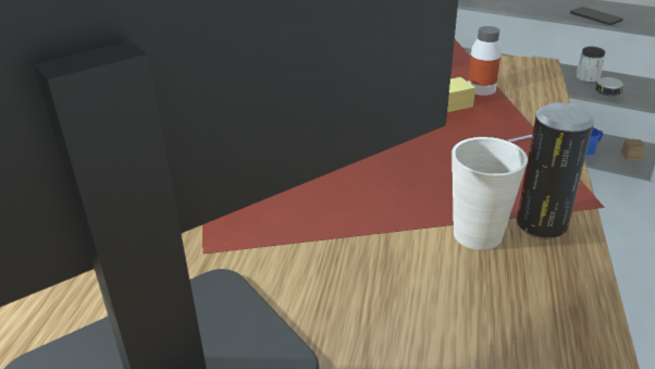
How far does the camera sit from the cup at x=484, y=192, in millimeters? Maybe 602 millimeters.
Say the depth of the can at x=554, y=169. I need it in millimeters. The can at x=554, y=169 sits about 613 millimeters away.
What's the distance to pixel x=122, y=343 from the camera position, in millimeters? The depth is 448 millimeters.
